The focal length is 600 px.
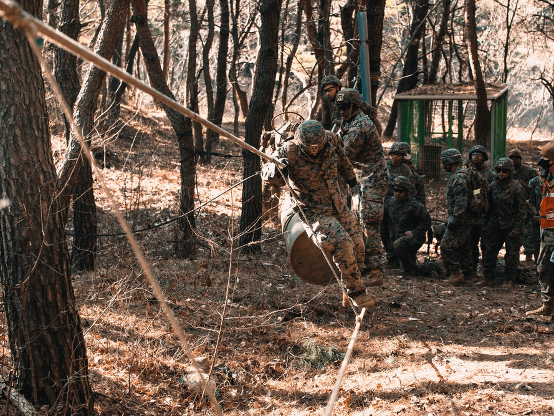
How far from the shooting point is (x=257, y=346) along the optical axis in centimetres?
646

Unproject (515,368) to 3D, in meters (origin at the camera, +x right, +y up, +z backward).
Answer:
(2.20, -1.49, -5.56)

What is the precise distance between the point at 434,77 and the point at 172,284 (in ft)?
54.7

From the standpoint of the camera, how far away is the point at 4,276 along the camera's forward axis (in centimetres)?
432

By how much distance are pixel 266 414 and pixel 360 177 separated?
3602 mm

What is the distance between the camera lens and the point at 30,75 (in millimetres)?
4438

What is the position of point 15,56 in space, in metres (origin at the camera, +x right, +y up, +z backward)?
(-1.87, 1.08, -4.35)

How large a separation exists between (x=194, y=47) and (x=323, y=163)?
10.7 meters

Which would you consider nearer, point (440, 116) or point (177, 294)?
point (177, 294)

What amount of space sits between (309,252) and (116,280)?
2131 mm

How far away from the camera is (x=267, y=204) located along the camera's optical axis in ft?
39.2

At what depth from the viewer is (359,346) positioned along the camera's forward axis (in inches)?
255

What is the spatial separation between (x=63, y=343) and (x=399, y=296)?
4.99 meters

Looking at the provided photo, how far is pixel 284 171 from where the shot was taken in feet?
21.3

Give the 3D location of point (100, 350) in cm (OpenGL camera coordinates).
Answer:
(-171, -138, -589)

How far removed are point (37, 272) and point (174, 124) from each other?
5.40 metres

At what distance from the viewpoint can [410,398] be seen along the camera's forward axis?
5159 millimetres

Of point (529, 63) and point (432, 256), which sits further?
point (529, 63)

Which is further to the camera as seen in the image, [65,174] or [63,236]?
[65,174]

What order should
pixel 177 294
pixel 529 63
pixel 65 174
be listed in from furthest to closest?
pixel 529 63
pixel 177 294
pixel 65 174

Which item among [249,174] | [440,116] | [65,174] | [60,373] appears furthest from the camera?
[440,116]

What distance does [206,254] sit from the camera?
1008 cm

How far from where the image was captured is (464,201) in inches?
344
